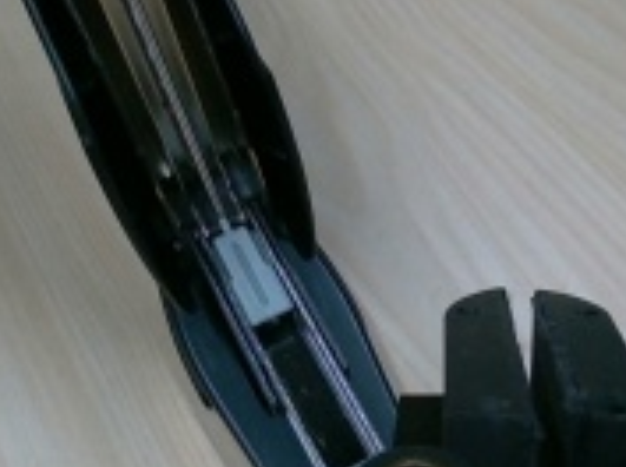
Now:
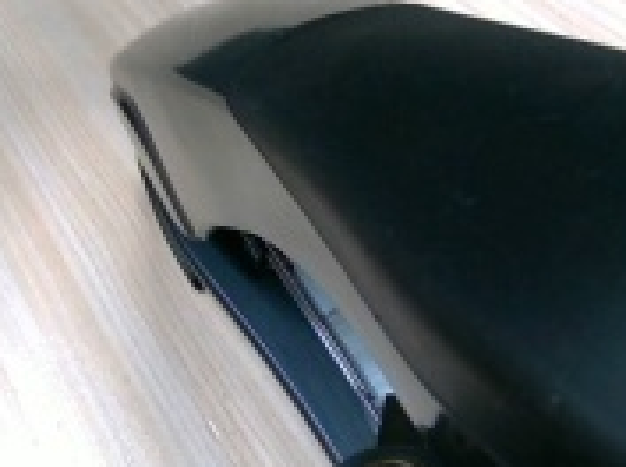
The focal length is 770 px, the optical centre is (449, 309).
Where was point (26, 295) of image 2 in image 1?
[36, 402]
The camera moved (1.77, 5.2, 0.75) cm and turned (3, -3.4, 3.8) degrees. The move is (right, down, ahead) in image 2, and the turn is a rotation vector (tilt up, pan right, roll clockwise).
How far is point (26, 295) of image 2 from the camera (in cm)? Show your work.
Same point in image 1: (36, 402)
Lens distortion: small
Corrected for the turn = (36, 402) rotated by (-3, 3.4, -3.8) degrees = (98, 465)
Parallax in y = 465 − 295 = 170 px
Pixels from centre = 465 − 309 = 156 px
Depth = (focal length × move down − pixels from centre × move ahead) ÷ parallax = (770 × 5.2 − 156 × 0.75) ÷ 170 = (4004 − 117) ÷ 170 = 3887 ÷ 170 = 22.9 cm
